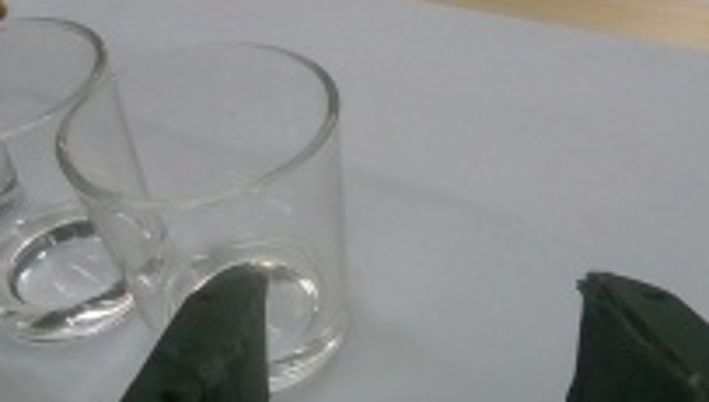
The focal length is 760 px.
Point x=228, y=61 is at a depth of 8.9 inches.
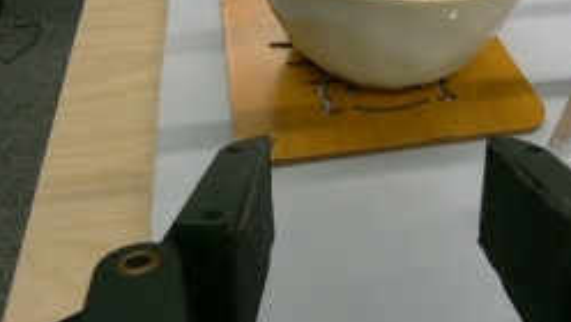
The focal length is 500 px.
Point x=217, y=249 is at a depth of 2.9 inches.
